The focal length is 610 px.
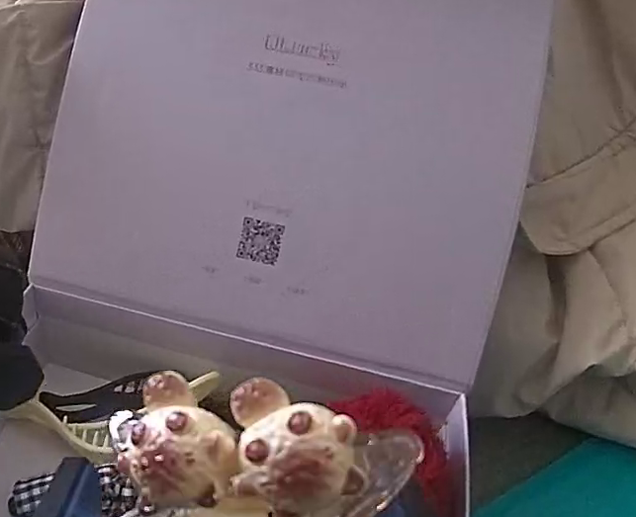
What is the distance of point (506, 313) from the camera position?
0.983 ft

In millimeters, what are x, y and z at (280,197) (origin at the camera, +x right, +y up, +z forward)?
(-17, 27, 271)

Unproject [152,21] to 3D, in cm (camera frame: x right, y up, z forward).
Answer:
(-7.6, 11.6, 26.9)

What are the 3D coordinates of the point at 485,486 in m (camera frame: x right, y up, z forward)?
(0.092, -0.119, 0.299)

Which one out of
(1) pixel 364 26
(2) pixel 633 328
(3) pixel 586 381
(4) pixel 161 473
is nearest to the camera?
(4) pixel 161 473

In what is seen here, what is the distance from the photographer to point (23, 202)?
29.2 centimetres

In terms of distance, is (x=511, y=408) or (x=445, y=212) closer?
(x=445, y=212)

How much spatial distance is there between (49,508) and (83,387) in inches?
8.98

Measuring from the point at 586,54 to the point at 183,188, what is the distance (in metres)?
0.255

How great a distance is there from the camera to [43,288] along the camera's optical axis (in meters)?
0.280

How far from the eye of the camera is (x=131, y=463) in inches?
3.47

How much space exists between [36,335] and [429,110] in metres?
0.225

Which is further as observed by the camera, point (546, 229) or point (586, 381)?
point (586, 381)

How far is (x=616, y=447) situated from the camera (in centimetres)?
33.6

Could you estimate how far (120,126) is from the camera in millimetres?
272

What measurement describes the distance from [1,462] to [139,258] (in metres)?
0.122

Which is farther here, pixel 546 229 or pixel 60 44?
pixel 546 229

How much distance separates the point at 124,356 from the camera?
0.970 ft

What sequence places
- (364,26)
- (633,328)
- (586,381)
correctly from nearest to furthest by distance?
1. (364,26)
2. (633,328)
3. (586,381)

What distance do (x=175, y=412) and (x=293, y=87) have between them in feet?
0.674

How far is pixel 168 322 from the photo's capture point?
0.917 feet

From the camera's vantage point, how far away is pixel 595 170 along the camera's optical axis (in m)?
0.327

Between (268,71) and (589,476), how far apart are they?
0.281 metres
